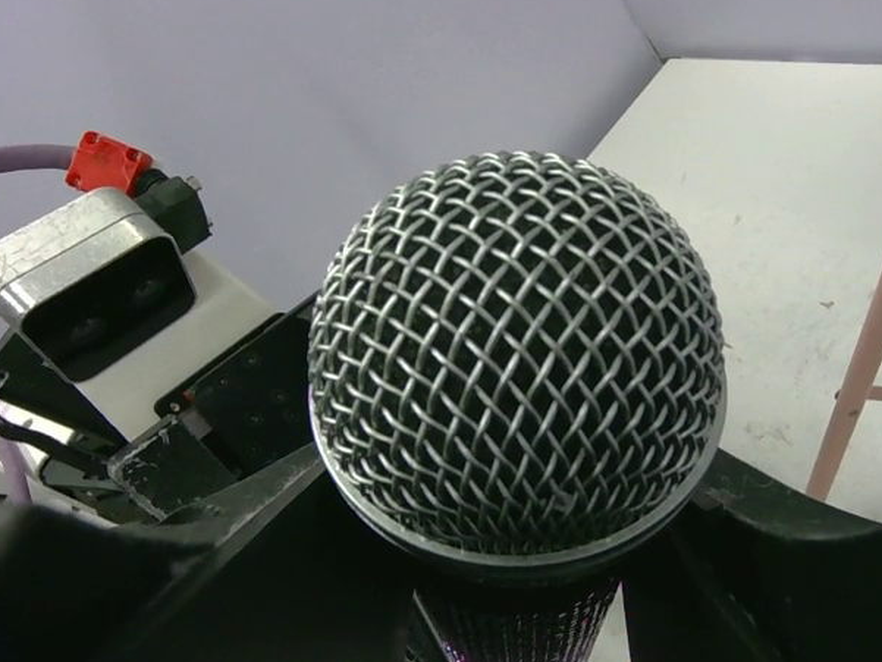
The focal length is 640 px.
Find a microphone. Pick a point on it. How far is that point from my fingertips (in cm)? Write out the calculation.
Where the fingertips would meet: pixel (517, 395), depth ≈ 14.9 cm
Microphone: pixel (515, 363), depth ≈ 6.7 cm
Ahead = object depth - fingertip depth = 6.7 - 14.9 = -8.2 cm
Right of the fingertips ≈ 0.1 cm
Down from the fingertips ≈ -1.3 cm
Distance = √(ahead² + right² + down²) = √((-8.2)² + 0.1² + (-1.3)²) = 8.3 cm
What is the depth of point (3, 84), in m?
0.590
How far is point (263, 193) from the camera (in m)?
0.739
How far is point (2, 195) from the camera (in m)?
0.611
